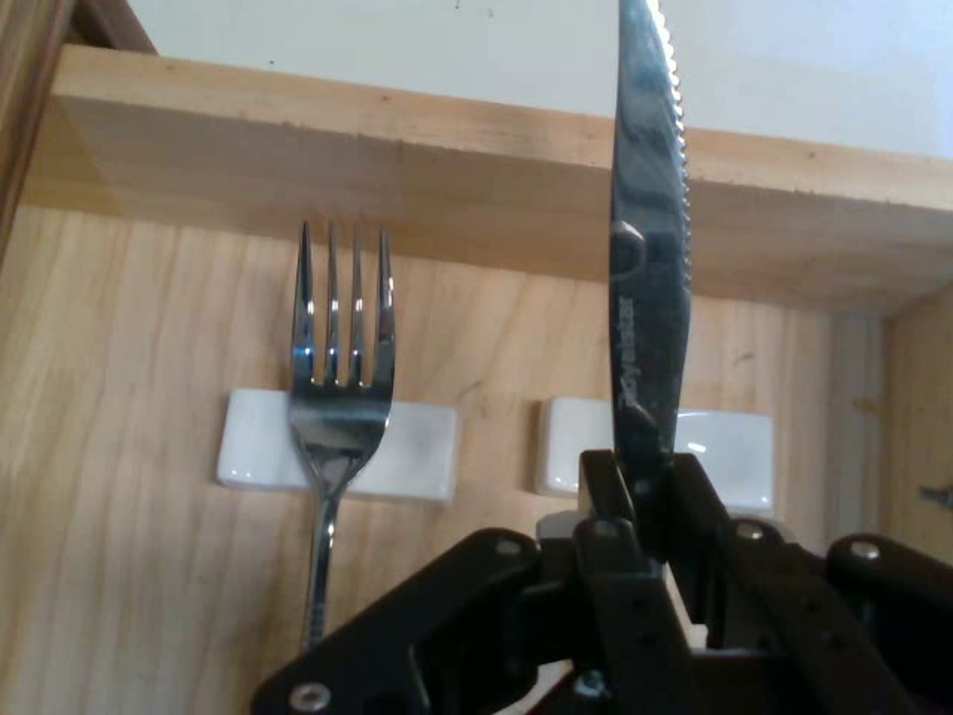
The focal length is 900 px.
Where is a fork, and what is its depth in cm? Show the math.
Position in the image: (341, 393)
Edges: (290, 434), (381, 440)
Apparent size = sqrt((381 - 290)^2 + (440 - 434)^2) = 91 px
Physical size: about 2.8 cm
Distance = focal length * physical size / apparent size = 900 * 2.8 / 91 = 27.7 cm
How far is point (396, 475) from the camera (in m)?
0.28
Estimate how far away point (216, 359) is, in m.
0.31
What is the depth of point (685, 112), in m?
0.35
